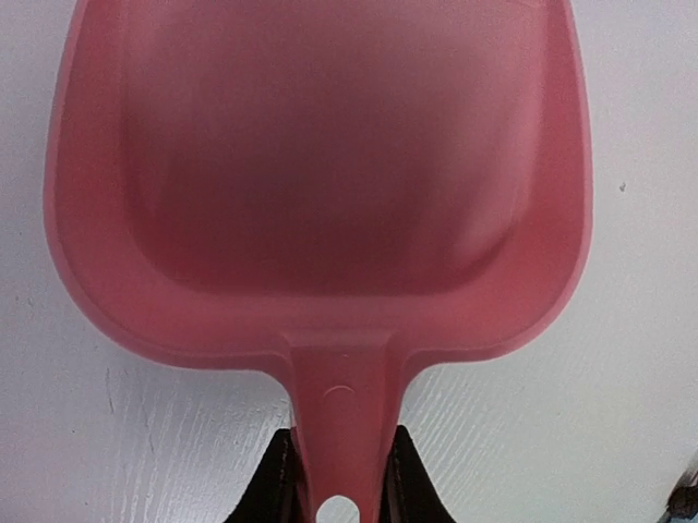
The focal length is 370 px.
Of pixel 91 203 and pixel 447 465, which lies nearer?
pixel 91 203

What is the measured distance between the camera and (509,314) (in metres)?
0.11

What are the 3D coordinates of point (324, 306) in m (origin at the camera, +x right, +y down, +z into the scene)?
(-0.004, 0.014, 0.104)

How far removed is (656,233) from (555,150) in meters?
0.08

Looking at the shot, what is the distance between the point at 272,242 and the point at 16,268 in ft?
0.30

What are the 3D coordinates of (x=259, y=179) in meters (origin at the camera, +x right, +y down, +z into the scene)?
(-0.022, -0.021, 0.100)

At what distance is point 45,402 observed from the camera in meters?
0.10

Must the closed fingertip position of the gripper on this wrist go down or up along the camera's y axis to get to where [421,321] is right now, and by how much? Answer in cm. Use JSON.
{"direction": "up", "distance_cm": 3.3}

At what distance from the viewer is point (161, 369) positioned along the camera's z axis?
0.346 feet

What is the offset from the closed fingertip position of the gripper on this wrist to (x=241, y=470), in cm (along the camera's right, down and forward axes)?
(-3.4, 2.3, 2.0)

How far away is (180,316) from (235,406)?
3.6 cm

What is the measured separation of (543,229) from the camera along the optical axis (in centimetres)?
11.1

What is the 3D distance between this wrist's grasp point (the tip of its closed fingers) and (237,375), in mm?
38

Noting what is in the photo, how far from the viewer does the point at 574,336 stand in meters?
0.13

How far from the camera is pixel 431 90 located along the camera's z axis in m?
0.10

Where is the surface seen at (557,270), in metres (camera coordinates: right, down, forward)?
(0.078, 0.005, 0.116)

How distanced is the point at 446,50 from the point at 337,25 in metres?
0.04

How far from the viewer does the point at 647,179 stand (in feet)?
0.41

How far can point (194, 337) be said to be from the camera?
0.10 metres

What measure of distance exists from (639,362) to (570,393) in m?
0.05

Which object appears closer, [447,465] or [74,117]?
[74,117]

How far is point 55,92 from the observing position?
0.09 metres

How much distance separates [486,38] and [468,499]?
18.0 centimetres

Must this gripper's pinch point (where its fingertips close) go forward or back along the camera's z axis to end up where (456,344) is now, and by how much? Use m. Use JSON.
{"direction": "forward", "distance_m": 0.018}
